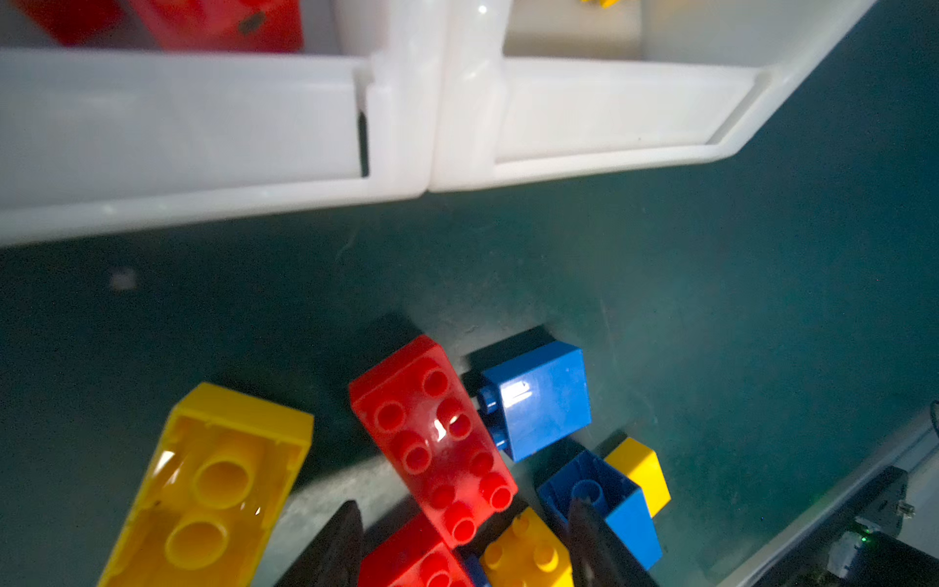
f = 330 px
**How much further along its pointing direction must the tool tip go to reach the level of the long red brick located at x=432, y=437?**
Around 1.9 centimeters.

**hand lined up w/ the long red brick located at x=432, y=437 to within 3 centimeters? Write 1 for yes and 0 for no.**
1

